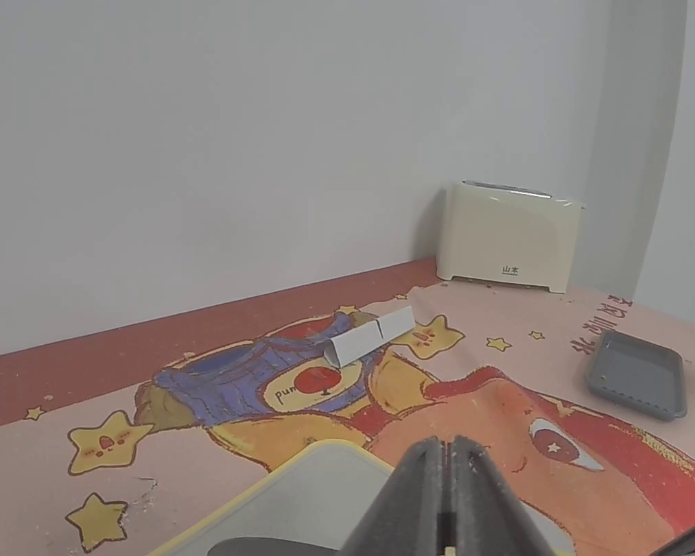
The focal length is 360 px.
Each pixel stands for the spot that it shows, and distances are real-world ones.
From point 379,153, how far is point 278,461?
43.6 cm

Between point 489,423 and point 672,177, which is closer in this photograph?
point 489,423

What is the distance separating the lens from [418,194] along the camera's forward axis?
60.1 centimetres

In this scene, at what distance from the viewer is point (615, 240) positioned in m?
1.12

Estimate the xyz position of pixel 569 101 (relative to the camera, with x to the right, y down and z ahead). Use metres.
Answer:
(0.655, -0.551, 0.873)

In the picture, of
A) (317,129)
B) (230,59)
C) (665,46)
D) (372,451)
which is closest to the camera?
(372,451)

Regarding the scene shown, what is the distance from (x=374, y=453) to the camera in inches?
9.35

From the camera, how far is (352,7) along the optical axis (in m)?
0.41

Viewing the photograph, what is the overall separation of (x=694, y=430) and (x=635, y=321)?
0.876 ft

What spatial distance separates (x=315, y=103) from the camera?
1.414 ft

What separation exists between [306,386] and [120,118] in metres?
0.31

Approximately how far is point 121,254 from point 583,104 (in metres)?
1.31

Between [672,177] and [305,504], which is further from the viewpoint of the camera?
[672,177]

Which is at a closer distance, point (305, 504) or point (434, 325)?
point (305, 504)

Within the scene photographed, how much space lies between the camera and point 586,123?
1013 mm

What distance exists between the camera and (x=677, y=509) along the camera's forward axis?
151 mm

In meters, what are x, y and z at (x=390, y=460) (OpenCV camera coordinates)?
(0.025, 0.126, 0.231)

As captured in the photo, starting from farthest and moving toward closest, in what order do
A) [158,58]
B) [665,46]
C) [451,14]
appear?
1. [665,46]
2. [451,14]
3. [158,58]

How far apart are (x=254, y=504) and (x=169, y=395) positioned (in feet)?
0.43

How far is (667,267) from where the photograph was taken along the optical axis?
2.872ft

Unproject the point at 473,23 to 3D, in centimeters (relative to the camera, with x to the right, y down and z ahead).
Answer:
(21.0, -47.5, 54.0)

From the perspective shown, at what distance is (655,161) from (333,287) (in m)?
1.20

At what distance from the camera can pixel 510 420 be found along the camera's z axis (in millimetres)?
250
